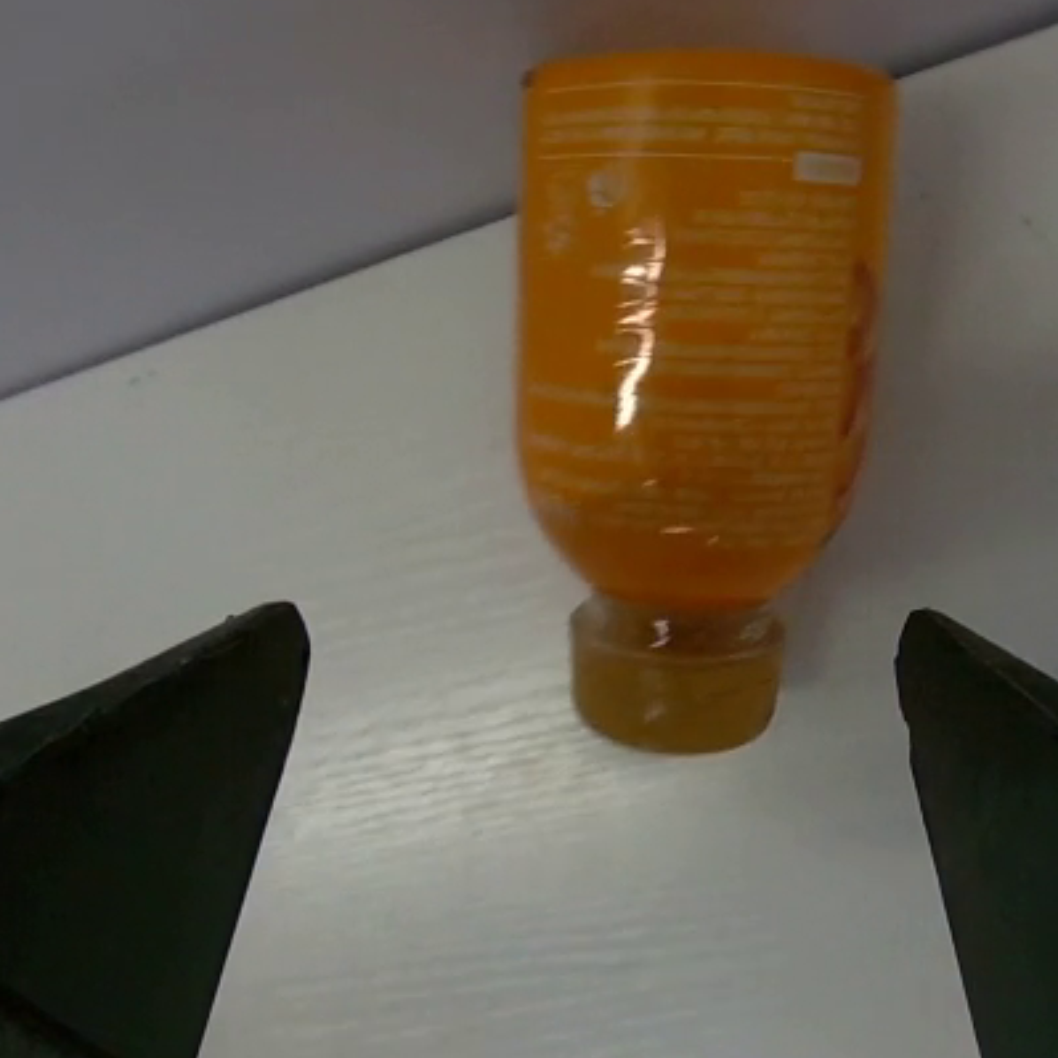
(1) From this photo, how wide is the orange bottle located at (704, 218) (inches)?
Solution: 2.3 inches
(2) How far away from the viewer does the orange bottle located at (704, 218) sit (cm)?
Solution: 15.2 centimetres
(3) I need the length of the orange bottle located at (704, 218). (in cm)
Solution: 11.4 centimetres
